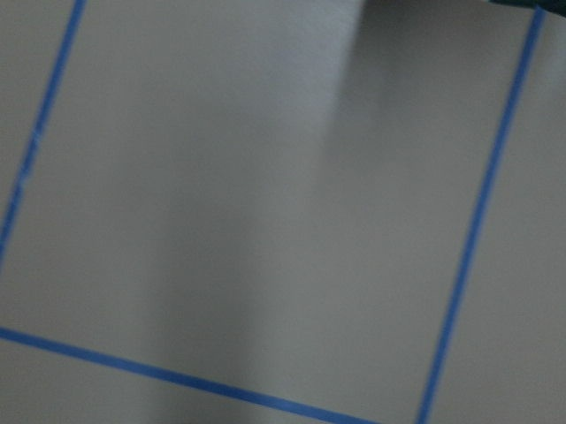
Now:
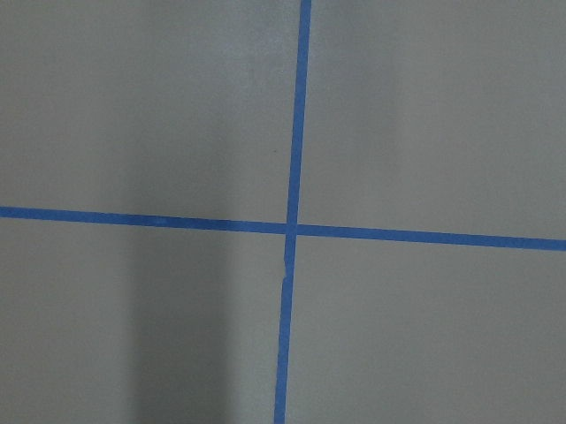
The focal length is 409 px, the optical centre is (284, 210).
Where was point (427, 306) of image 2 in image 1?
out of view
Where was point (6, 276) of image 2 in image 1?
out of view
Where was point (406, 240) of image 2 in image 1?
out of view
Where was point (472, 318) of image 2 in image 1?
out of view
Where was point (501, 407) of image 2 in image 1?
out of view
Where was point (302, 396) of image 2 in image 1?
out of view
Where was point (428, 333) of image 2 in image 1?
out of view
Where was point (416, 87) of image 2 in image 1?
out of view
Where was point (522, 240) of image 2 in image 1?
out of view
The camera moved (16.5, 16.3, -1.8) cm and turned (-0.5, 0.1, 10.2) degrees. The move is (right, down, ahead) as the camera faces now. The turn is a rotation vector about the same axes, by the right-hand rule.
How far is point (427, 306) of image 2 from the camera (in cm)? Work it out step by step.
Match in image 1: out of view, so can't triangulate
Estimated depth ~ 38.0 cm
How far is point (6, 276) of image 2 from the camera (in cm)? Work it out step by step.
Match in image 1: out of view, so can't triangulate
Estimated depth ~ 37.3 cm
